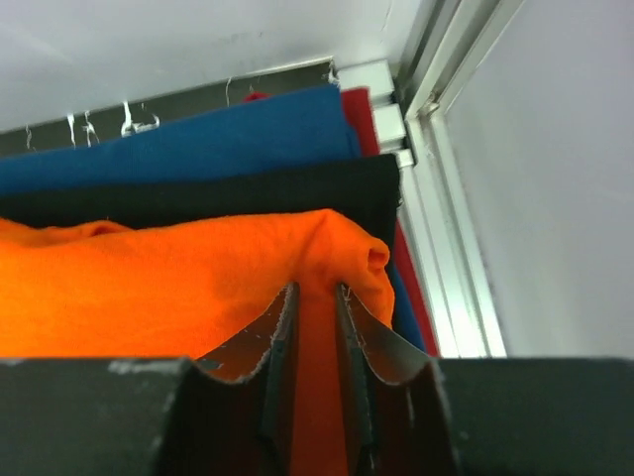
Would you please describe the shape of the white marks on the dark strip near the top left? Thin, irregular streaks
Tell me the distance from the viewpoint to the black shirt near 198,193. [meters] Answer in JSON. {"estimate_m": 0.159}
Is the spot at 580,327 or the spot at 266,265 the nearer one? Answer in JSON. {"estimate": "spot at 266,265"}
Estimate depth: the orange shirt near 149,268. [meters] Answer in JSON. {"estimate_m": 0.138}
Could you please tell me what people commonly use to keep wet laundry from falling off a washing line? Clothes pegs
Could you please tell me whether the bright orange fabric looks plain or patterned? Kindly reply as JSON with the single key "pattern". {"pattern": "plain"}
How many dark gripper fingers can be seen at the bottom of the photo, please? Two fingers
